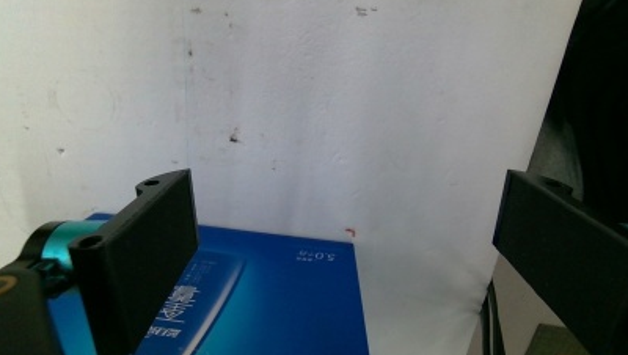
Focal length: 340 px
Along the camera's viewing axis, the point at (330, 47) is 268 mm out.
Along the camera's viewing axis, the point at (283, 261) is 281 mm out.
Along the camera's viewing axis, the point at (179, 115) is 287 mm out.
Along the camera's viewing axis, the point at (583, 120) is 362 mm out.
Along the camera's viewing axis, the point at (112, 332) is 68 mm out.
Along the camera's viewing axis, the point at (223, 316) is 216 mm out.
